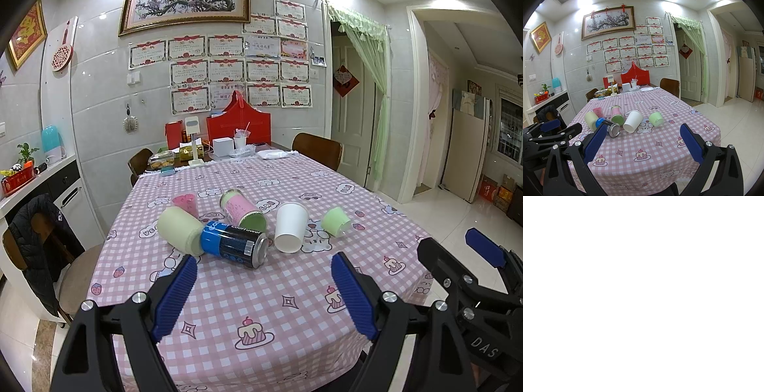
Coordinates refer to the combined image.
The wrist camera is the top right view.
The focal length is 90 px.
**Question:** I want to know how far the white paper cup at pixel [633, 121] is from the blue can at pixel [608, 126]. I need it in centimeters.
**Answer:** around 10.7 centimeters

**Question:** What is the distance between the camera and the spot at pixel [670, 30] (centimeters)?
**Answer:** around 138.7 centimeters

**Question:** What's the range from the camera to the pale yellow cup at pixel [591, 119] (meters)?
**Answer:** around 0.397 meters

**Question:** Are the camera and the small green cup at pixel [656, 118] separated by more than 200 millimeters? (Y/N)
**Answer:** Y

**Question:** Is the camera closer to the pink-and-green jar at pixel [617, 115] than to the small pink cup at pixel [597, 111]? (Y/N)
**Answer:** Y

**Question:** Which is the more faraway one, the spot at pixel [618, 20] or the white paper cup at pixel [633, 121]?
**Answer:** the spot at pixel [618, 20]

